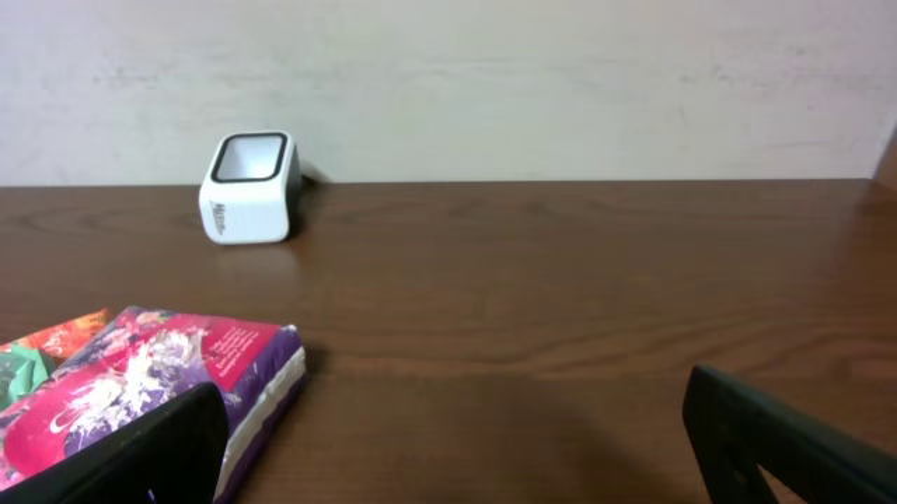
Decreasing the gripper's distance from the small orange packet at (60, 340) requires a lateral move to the left.
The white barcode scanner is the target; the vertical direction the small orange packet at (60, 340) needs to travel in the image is up.
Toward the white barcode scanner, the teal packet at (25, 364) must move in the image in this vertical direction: up.
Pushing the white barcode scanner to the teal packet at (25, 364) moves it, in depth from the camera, closer
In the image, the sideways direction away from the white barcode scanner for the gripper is right.
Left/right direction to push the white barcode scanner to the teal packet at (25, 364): left.
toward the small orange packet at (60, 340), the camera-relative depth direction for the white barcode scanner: closer
